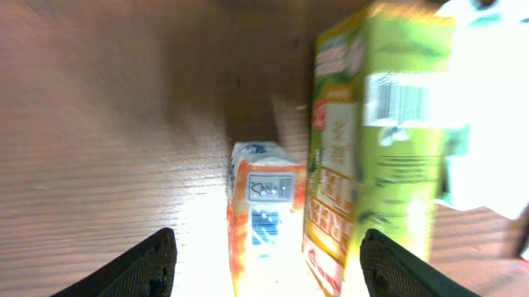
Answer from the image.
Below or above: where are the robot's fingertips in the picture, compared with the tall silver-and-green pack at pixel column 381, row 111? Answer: below
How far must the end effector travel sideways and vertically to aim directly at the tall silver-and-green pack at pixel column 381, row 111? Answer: 43 mm to the right, 41 mm up
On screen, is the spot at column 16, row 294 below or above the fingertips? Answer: below
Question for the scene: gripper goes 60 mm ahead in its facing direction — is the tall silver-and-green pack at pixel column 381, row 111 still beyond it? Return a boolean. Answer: false
